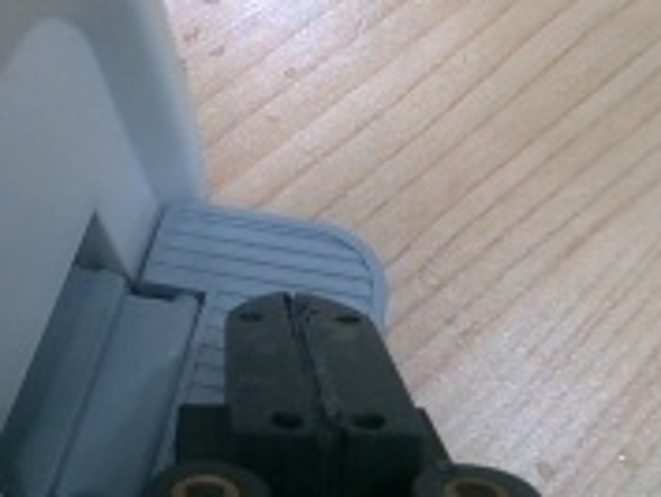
### I'd like the distance from the camera to pixel [397, 338].
[A] 27.2 centimetres
[B] 54.9 centimetres
[C] 13.5 centimetres
[C] 13.5 centimetres

### Report the depth difference of pixel [614, 360] with respect to pixel [117, 480].
[A] 3.2 centimetres
[B] 1.5 centimetres
[A] 3.2 centimetres

### what is distance of the grey pedal located at [259, 267] to the camera
[A] 13.5 centimetres
[B] 6.6 centimetres
[C] 3.2 centimetres
[D] 1.6 centimetres
[A] 13.5 centimetres

### Can you tell me whether pixel [255, 121] or pixel [121, 69] is closer to the camera?
[A] pixel [255, 121]
[B] pixel [121, 69]
[B] pixel [121, 69]

